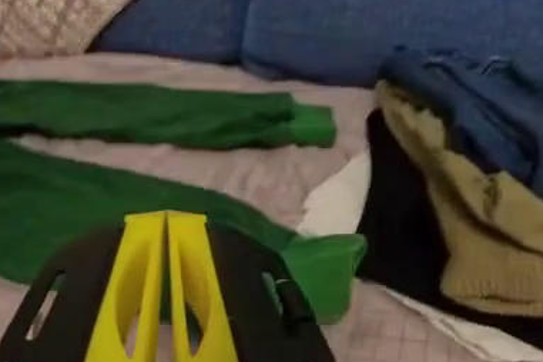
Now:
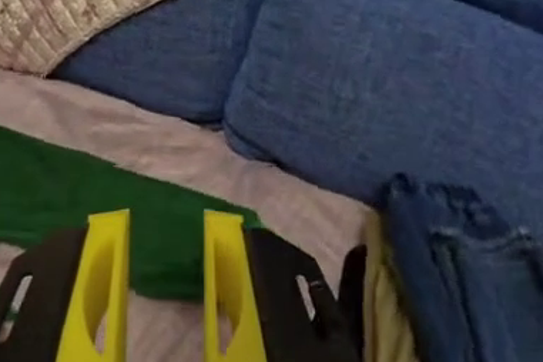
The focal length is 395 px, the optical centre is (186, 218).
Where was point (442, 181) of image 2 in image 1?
[427, 47]
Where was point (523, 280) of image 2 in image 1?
[506, 84]
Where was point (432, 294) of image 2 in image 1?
[433, 82]
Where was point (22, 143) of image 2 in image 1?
[80, 87]
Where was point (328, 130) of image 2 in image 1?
[329, 34]
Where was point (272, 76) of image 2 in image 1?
[277, 5]
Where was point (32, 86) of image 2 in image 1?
[74, 60]
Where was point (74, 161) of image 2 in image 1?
[130, 89]
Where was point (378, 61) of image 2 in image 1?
out of view
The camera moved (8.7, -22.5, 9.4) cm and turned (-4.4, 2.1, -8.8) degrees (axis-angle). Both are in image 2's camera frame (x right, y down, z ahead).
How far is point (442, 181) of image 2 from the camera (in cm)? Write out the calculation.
Same point in image 1: (427, 47)
Lens distortion: too large to triangulate
Estimated depth ~ 49.9 cm
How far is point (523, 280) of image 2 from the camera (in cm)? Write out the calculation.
Same point in image 1: (506, 84)
Lens distortion: too large to triangulate
Estimated depth ~ 35.2 cm
